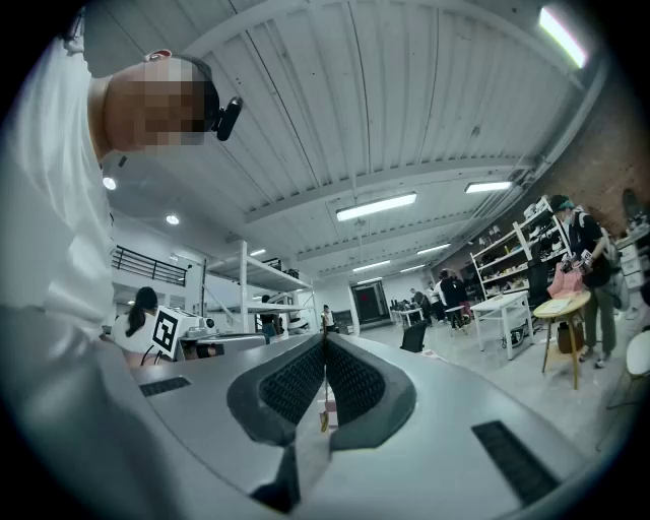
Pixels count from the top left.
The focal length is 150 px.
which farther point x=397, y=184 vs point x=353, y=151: point x=397, y=184
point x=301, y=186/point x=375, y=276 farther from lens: point x=375, y=276
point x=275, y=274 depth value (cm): 192
